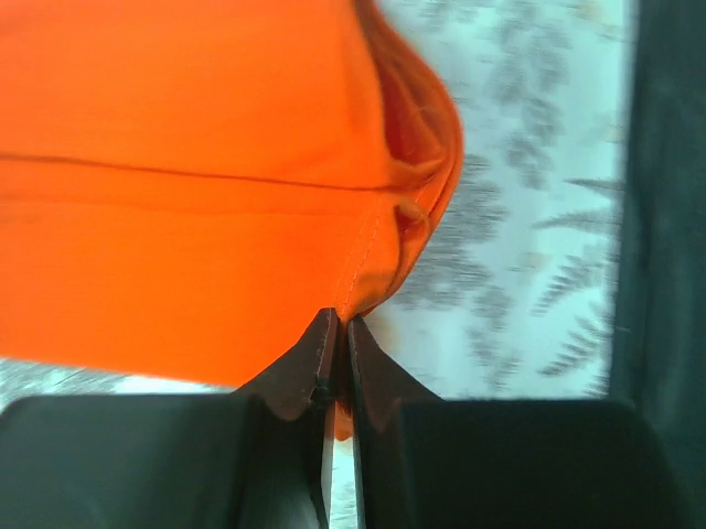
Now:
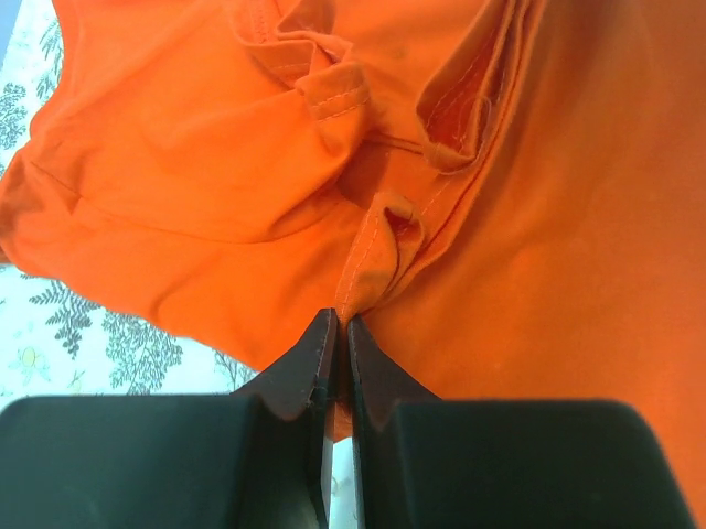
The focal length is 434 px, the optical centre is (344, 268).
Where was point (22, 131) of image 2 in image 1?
out of view
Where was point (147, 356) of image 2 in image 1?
out of view
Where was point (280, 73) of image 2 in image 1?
out of view
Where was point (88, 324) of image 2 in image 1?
out of view
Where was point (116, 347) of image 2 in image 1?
out of view
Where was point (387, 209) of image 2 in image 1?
moved
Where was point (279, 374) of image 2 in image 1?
on the gripper
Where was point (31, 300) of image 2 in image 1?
out of view
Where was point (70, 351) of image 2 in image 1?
out of view
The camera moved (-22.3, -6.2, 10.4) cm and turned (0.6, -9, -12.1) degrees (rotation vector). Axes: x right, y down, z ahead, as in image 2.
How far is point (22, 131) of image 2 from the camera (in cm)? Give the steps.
Match in image 1: out of view, so can't triangulate
Depth by eye ≈ 28.7 cm
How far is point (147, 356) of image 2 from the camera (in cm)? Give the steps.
Match in image 1: out of view, so can't triangulate
Depth by eye ≈ 24.0 cm
